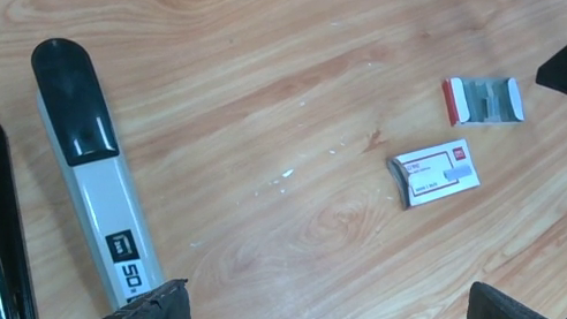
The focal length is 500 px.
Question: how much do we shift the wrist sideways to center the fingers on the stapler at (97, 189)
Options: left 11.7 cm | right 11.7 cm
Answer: left 11.7 cm

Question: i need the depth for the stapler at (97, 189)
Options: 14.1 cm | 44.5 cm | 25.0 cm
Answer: 25.0 cm

